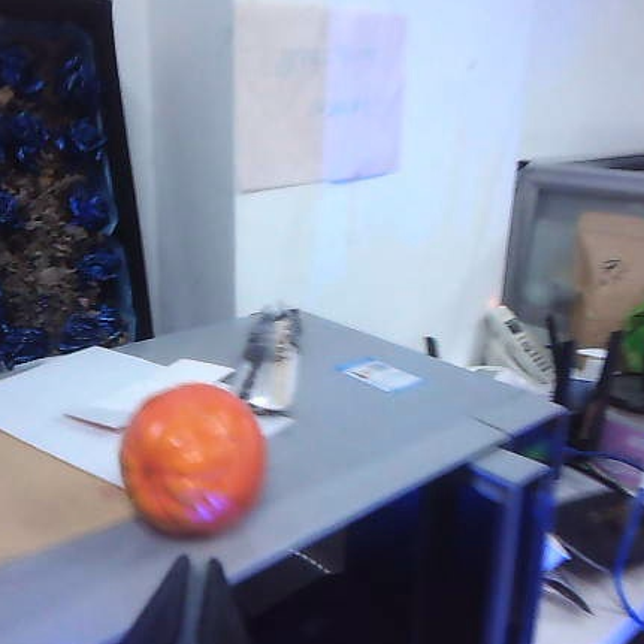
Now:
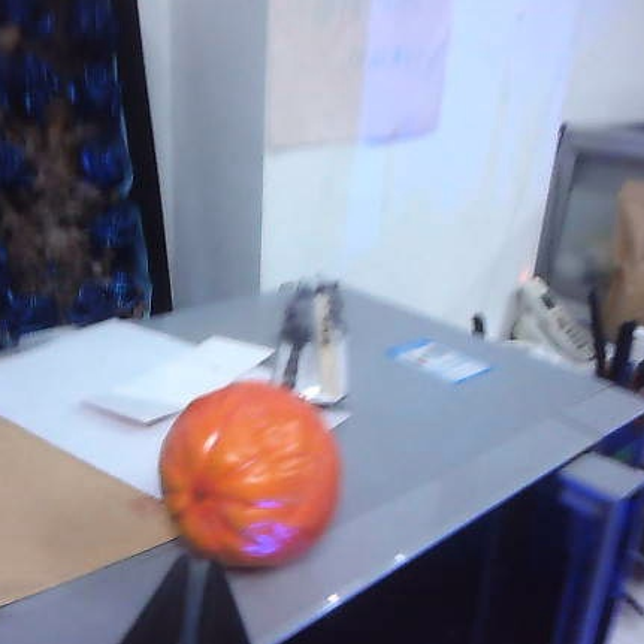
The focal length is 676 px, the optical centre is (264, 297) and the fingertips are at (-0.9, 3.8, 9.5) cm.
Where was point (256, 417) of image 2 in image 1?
[193, 407]
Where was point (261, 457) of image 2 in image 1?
[196, 440]
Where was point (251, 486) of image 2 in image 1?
[189, 464]
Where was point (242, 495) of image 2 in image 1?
[182, 471]
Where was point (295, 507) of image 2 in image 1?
[225, 481]
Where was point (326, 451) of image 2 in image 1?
[253, 437]
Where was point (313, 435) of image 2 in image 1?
[241, 423]
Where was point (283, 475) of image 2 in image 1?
[214, 455]
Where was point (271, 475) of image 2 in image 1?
[205, 455]
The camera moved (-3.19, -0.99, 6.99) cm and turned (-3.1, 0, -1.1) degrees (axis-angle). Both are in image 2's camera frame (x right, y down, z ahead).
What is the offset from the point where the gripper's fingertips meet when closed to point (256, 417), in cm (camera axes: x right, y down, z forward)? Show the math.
In image 1: (193, 407)
Lens distortion: small
Without the rotation = (193, 407) rotated by (3.1, 0, 1.1) degrees = (192, 368)
Shift in x = 192 - 256 = -64 px
Pixels from centre = 192 - 264 = -72 px
Depth = (focal length · move right - pixels from centre · move ahead) / shift = (676 · (-3.19) - (-72) · 6.99) / (-64) = (-2156.44 - (-503.28)) / (-64) = -1653.16 / (-64) = 25.8 cm
Right of the camera = (x - centre x) · depth / focal length = (256 - 264) · 25.8 / 676 = -0.3 cm
Down from the camera = (y - centre y) · depth / focal length = (417 - 297) · 25.8 / 676 = 4.6 cm
Offset = (right, down, depth) - fingertips = (-0.3, 4.6, 25.8) - (-0.9, 3.8, 9.5) = (0.6, 0.8, 16.3) cm
Between the fingers? no
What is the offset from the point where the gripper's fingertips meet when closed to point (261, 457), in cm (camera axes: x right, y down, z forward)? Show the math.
In image 1: (196, 440)
Lens distortion: small
Without the rotation = (196, 440) rotated by (3.1, 0, 1.1) degrees = (194, 401)
Shift in x = 194 - 261 = -67 px
Pixels from centre = 194 - 264 = -70 px
Depth = (focal length · move right - pixels from centre · move ahead) / shift = (676 · (-3.19) - (-70) · 6.99) / (-67) = (-2156.44 - (-489.3)) / (-67) = -1667.14 / (-67) = 24.9 cm
Right of the camera = (x - centre x) · depth / focal length = (261 - 264) · 24.9 / 676 = -0.1 cm
Down from the camera = (y - centre y) · depth / focal length = (457 - 297) · 24.9 / 676 = 5.9 cm
Offset = (right, down, depth) - fingertips = (-0.1, 5.9, 24.9) - (-0.9, 3.8, 9.5) = (0.8, 2.1, 15.4) cm
Between the fingers? no
